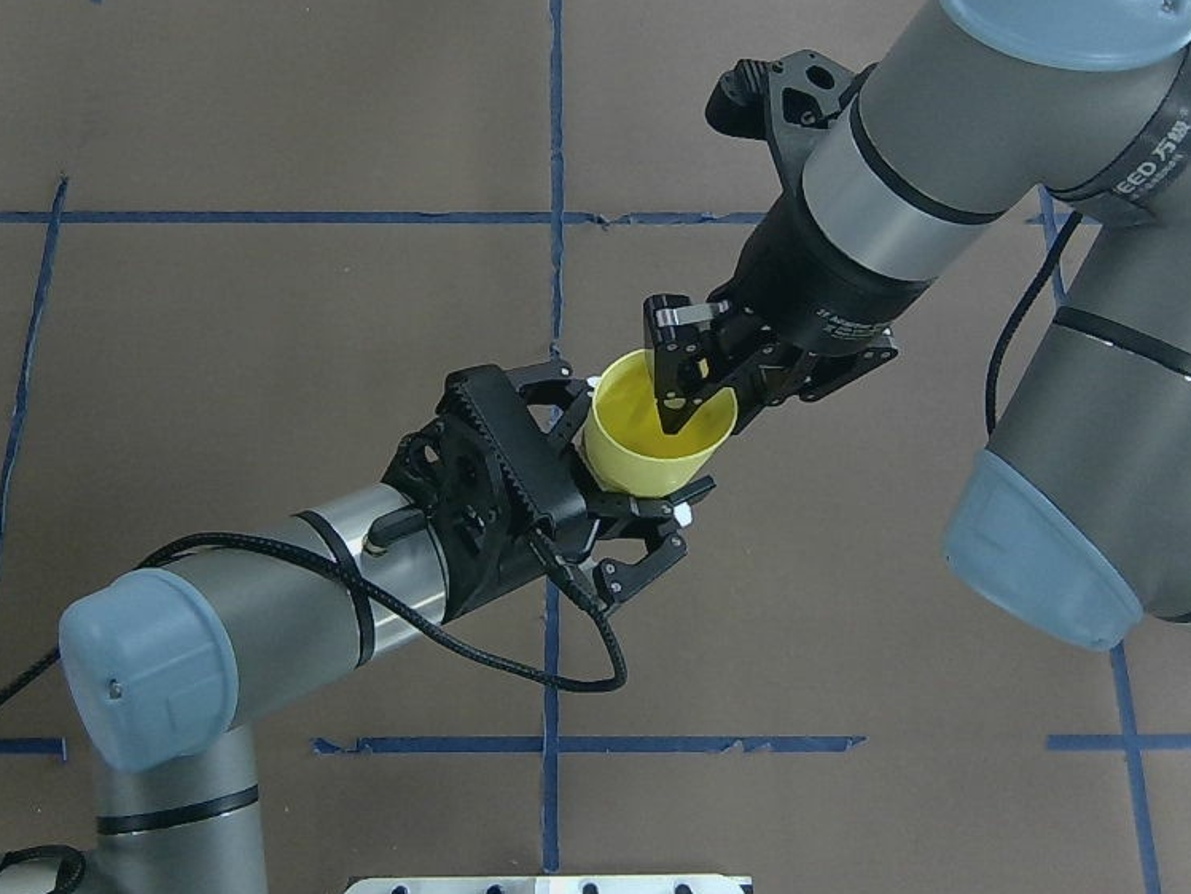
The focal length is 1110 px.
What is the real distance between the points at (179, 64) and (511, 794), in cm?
64.4
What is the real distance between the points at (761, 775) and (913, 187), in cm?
48.2
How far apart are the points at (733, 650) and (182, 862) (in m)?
0.40
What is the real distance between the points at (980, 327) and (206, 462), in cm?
59.7
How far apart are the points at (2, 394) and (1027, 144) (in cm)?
75.1
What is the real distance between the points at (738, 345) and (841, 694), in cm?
35.0
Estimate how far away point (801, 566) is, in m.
0.80
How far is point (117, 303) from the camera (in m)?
0.86
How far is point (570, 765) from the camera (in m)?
0.75
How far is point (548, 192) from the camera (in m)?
0.90
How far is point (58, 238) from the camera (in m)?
0.89
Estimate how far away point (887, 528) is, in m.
0.81
